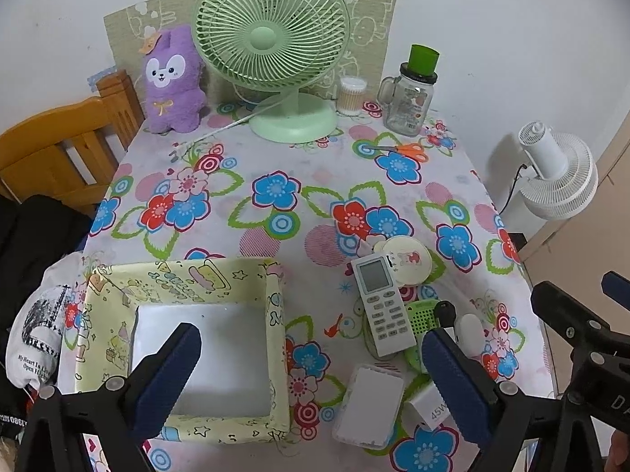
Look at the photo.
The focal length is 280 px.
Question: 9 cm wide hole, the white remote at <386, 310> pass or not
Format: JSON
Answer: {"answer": true}

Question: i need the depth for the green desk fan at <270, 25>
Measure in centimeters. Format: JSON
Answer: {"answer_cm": 25.2}

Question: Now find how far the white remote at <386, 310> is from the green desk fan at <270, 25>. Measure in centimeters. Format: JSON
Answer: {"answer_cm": 36.4}

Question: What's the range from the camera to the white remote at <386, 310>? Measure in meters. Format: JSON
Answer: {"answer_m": 0.294}

